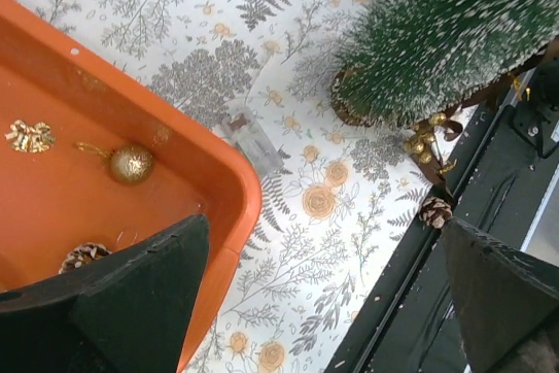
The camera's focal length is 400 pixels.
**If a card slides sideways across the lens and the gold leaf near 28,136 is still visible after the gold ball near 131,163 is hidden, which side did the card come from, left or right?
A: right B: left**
A

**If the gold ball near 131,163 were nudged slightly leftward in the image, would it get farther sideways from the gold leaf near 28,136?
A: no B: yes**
A

